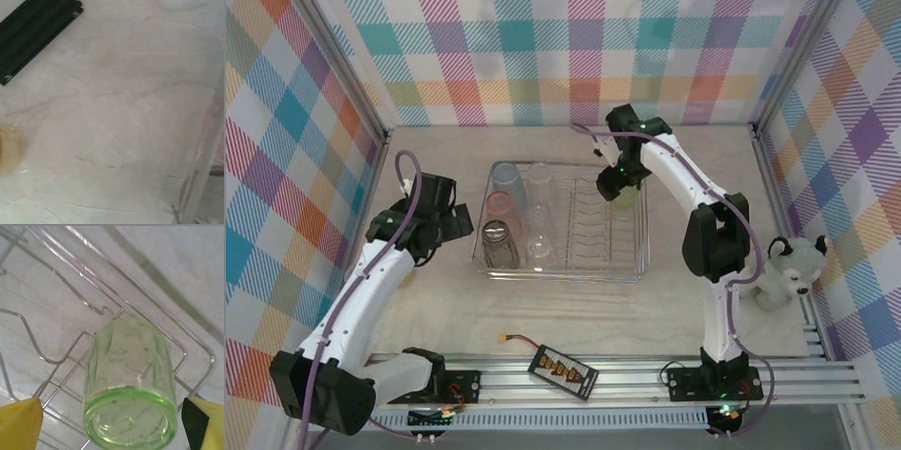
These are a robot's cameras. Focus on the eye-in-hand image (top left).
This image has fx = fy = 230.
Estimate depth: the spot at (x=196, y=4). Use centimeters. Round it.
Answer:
31 cm.
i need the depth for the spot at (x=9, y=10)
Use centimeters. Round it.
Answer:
32 cm.
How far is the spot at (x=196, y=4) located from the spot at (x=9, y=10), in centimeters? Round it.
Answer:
26 cm.
